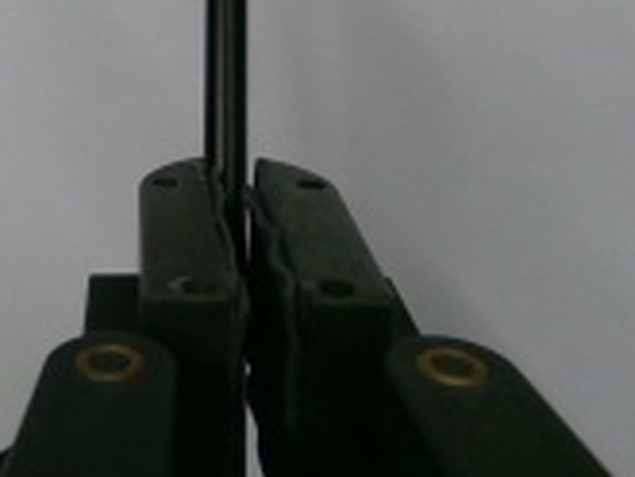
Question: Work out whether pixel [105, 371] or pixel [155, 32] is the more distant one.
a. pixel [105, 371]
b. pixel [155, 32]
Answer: b

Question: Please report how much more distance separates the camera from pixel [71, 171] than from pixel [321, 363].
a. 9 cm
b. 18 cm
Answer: a

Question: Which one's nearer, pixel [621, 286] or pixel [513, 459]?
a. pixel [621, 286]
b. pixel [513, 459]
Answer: b

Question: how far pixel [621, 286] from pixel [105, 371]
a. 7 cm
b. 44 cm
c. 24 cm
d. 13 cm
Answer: d

